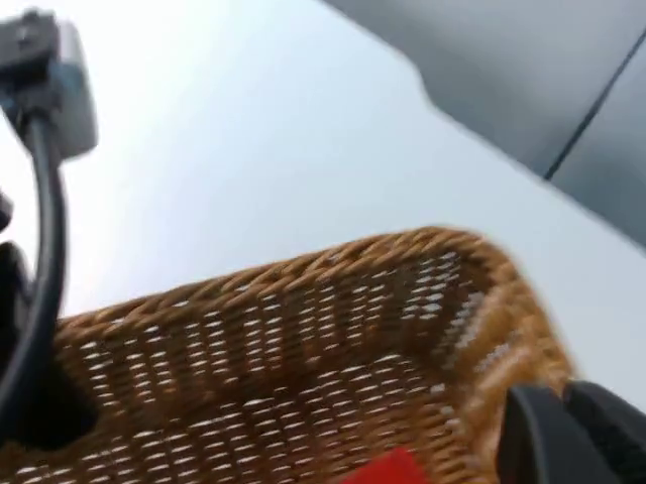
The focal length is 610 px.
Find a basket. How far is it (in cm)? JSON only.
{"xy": [281, 372], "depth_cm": 36.1}
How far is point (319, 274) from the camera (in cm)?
32.0
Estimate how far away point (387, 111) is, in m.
0.500
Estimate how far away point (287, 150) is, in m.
0.464
